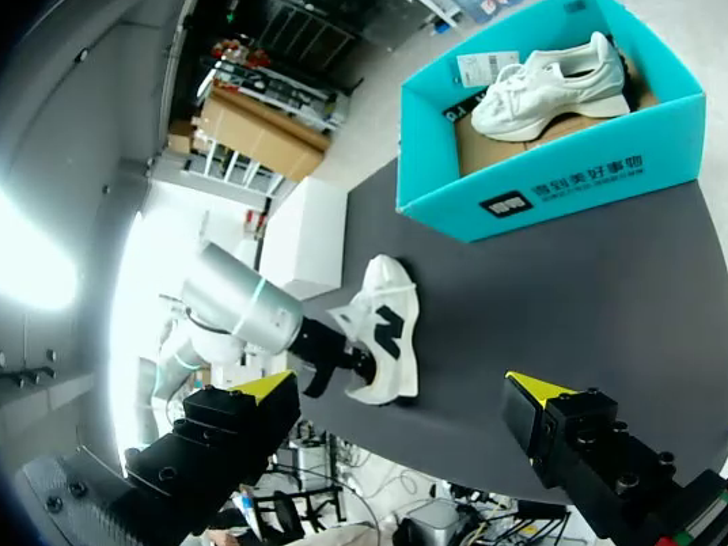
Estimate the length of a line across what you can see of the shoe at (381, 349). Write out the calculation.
True span ~ 25.1 cm
Edge pixels: (366, 270), (392, 400)
Apparent span = sqrt((392 - 366)**2 + (400 - 270)**2) = 133 px
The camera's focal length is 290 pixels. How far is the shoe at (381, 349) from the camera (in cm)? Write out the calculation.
Depth = focal length * true span / apparent span = 290 * 25.1 / 133 = 54.7 cm
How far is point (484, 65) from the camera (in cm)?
39.0
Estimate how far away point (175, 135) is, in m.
3.116
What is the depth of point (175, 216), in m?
3.630
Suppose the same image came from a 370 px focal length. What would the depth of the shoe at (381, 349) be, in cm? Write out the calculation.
Depth = focal length * true span / apparent span = 370 * 25.1 / 133 = 69.8 cm
